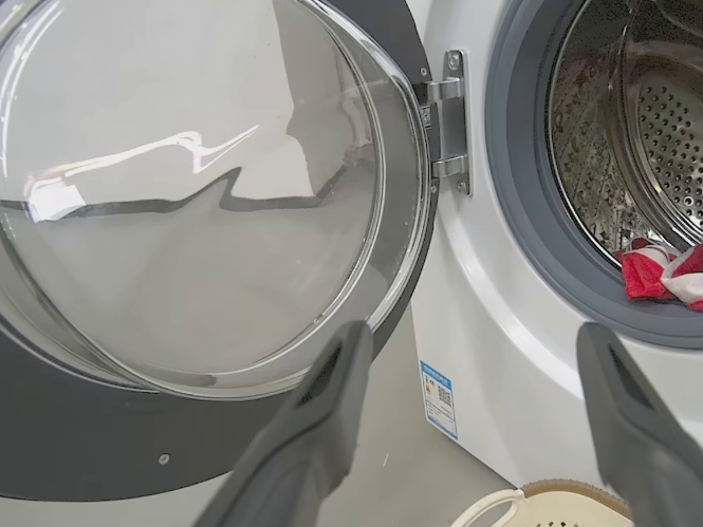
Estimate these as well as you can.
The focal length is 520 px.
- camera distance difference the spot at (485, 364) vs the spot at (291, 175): 144 mm
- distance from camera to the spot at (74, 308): 369 mm
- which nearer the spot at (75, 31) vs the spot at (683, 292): the spot at (75, 31)
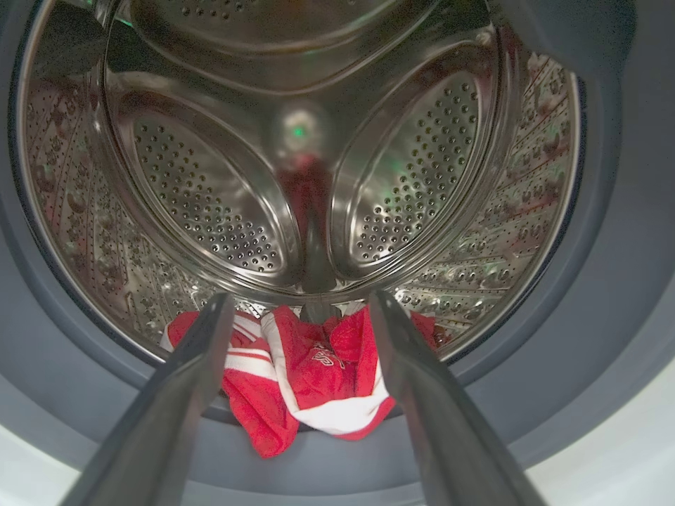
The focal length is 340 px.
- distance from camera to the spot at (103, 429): 178 mm
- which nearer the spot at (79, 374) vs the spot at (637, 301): the spot at (637, 301)
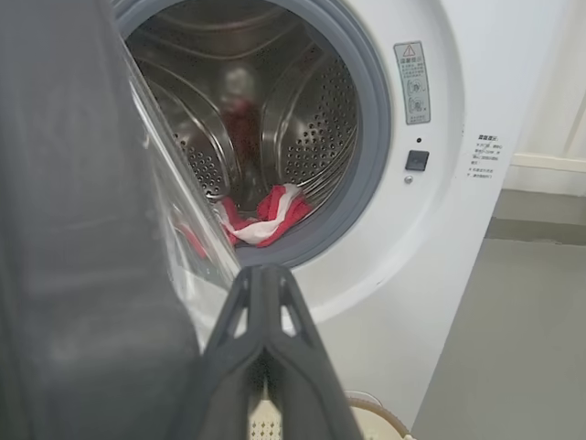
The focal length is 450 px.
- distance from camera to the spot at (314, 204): 592 mm
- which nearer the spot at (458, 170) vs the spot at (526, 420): the spot at (458, 170)
